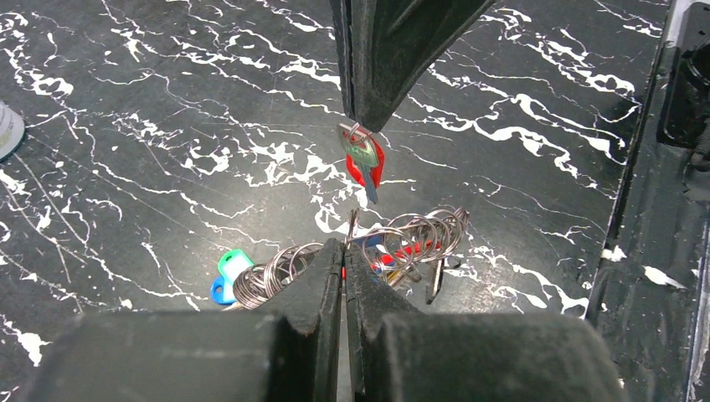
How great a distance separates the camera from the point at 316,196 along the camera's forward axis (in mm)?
306

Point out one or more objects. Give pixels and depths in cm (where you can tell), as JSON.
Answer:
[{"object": "black marbled table", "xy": [151, 126], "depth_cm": 33.8}, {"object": "keyring", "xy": [419, 237]}]

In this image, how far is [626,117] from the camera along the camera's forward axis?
337 millimetres

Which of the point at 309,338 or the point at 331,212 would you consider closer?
the point at 309,338

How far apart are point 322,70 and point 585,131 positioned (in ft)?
0.84

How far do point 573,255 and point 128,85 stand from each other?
0.43m

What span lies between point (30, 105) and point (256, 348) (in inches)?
17.79

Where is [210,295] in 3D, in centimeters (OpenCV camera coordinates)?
(-10.4, 6.8, 27.1)

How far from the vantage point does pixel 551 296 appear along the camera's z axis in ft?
0.89

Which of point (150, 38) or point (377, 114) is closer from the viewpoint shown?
point (377, 114)

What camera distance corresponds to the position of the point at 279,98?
350mm

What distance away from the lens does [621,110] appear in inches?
13.41

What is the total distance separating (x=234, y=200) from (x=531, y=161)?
0.853 feet

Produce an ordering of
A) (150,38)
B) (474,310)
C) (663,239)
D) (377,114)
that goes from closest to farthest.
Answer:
(377,114), (474,310), (663,239), (150,38)

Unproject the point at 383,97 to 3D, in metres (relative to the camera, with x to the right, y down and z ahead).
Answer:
(0.013, -0.040, 0.135)

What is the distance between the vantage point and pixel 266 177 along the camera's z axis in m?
0.31

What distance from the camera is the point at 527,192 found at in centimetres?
30.6

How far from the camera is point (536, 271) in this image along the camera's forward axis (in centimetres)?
27.8
